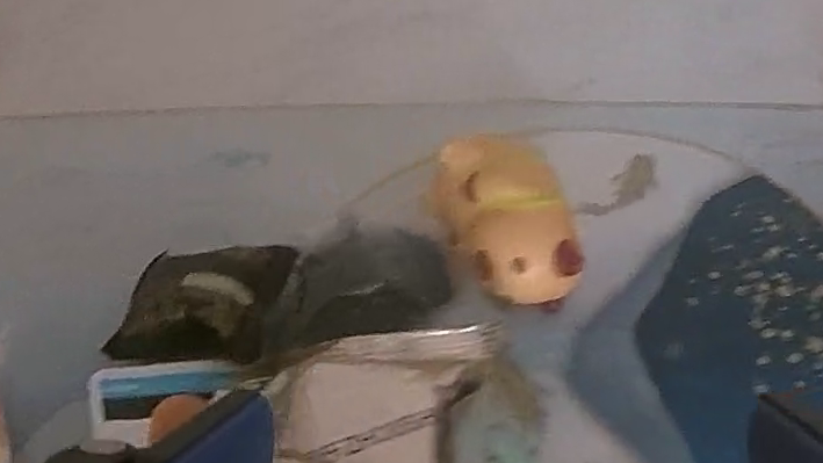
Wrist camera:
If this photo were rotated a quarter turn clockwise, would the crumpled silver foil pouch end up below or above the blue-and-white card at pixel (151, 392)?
below
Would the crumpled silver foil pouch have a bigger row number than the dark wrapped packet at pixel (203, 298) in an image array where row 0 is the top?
yes
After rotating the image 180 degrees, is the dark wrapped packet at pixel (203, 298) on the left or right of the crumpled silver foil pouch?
right
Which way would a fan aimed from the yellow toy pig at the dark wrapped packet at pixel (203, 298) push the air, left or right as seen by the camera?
left
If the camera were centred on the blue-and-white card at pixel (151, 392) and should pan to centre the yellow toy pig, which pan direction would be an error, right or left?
left
